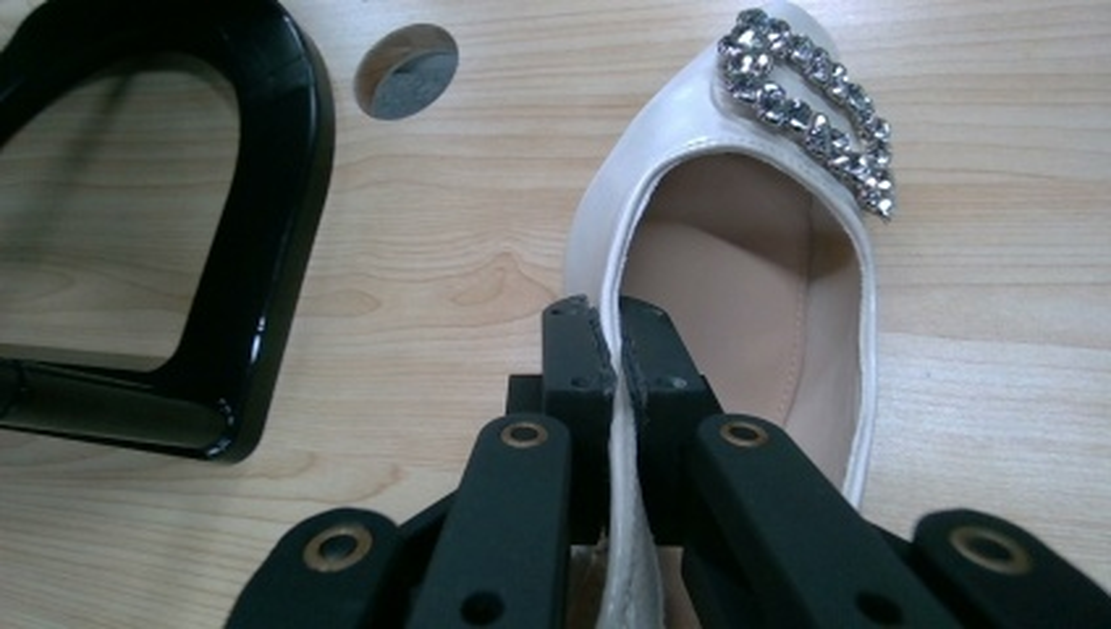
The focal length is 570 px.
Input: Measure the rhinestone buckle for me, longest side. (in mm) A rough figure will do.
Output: 50 mm.
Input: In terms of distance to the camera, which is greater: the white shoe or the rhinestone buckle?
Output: The white shoe.
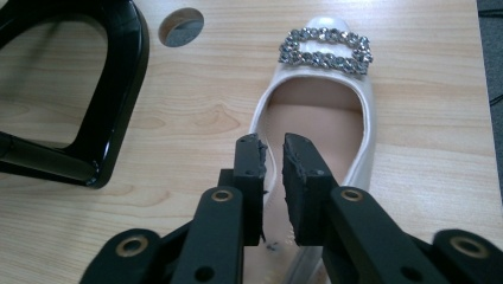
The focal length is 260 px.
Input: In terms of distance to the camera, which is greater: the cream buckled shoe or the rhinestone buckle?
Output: The cream buckled shoe.
